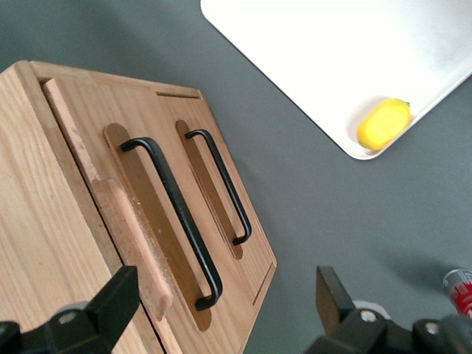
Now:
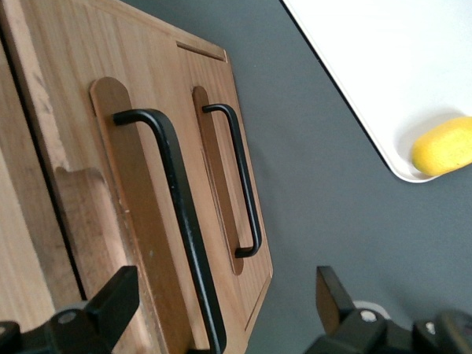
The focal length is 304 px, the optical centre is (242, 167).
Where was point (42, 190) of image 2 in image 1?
[86, 193]
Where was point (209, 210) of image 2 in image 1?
[202, 207]
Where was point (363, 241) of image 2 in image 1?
[343, 218]
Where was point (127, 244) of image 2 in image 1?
[142, 225]
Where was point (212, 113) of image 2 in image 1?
[194, 138]
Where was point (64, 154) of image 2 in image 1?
[95, 171]
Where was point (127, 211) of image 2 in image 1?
[138, 203]
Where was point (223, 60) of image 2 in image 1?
[198, 97]
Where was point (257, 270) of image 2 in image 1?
[259, 258]
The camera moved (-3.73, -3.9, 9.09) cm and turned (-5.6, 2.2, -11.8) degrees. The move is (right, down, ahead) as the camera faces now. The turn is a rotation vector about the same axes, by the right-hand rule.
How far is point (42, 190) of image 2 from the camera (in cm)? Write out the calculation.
In image 1: (86, 193)
Lens distortion: small
With the camera's turn undone = (86, 193) rotated by (5.6, -2.2, 11.8) degrees = (72, 129)
Parallax in y = 129 − 190 = -61 px
Pixels from centre = 129 − 167 = -38 px
Depth = (focal length × move down − pixels from centre × move ahead) / parallax = (304 × (-3.9) − (-38) × 9.09) / (-61) = (-1185.6 − (-345.42)) / (-61) = -840.18 / (-61) = 13.8 cm
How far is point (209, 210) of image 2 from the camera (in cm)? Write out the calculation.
In image 1: (202, 207)
Lens distortion: small
With the camera's turn undone = (202, 207) rotated by (5.6, -2.2, 11.8) degrees = (186, 167)
Parallax in y = 167 − 210 = -43 px
Pixels from centre = 167 − 167 = 0 px
Depth = (focal length × move down − pixels from centre × move ahead) / parallax = (304 × (-3.9) − 0 × 9.09) / (-43) = (-1185.6 − 0) / (-43) = -1185.6 / (-43) = 27.6 cm
